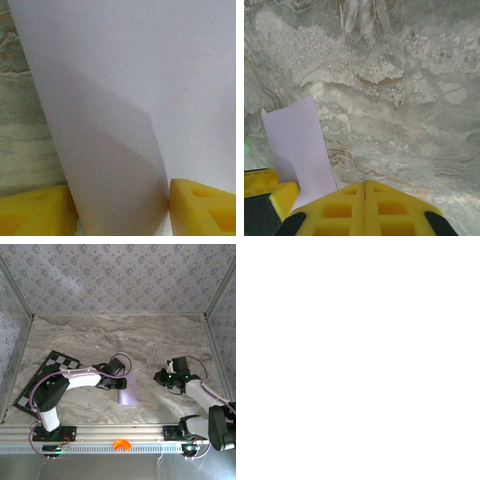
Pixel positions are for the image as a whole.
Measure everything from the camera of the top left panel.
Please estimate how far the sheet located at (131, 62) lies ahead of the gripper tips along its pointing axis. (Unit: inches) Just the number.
0.5
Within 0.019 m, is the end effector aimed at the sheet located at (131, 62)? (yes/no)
no
